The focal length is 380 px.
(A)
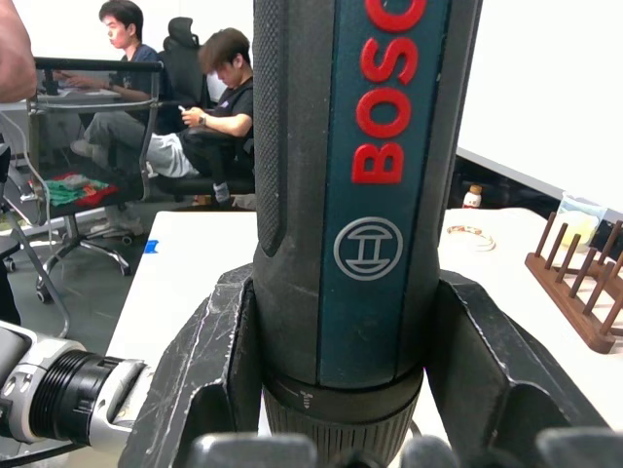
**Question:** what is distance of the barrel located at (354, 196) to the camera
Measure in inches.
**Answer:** 2.4

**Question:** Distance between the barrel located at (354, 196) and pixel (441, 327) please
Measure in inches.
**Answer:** 1.4

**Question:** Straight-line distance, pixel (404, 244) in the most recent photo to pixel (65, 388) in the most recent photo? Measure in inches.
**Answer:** 10.7

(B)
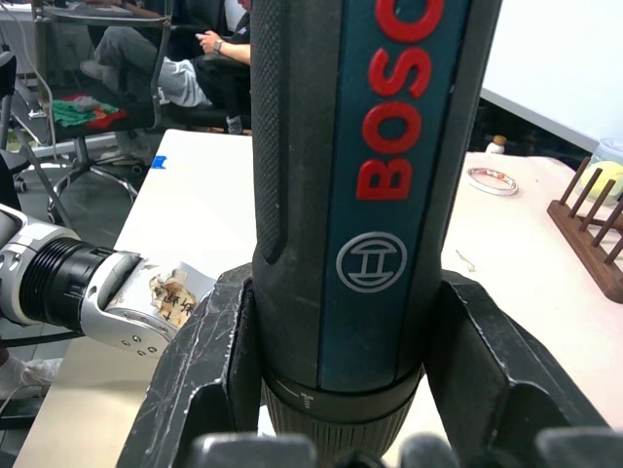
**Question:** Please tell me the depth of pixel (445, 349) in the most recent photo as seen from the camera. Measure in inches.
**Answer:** 2.9

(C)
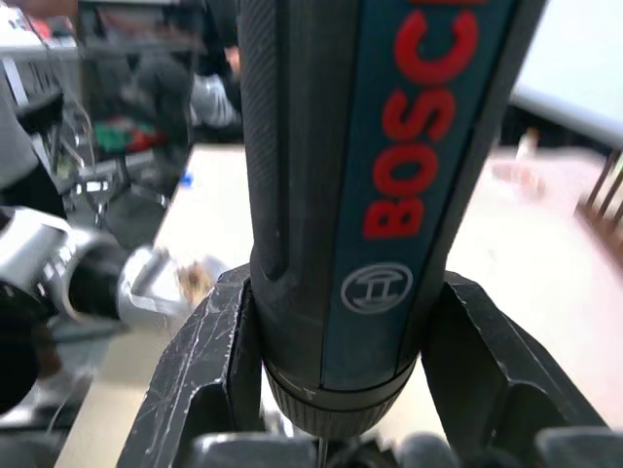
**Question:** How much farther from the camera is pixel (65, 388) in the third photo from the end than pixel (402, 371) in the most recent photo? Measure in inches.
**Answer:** 6.4

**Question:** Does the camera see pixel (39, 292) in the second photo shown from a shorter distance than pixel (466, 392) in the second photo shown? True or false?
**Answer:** false

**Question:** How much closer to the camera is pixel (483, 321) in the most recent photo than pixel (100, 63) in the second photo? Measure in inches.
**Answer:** 53.3

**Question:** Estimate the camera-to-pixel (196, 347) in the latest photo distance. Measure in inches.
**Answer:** 2.5

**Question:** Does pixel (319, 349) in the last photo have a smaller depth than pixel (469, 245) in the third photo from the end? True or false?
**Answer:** true

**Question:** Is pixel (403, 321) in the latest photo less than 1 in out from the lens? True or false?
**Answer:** false

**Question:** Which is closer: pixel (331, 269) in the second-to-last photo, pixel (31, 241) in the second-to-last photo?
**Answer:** pixel (331, 269) in the second-to-last photo

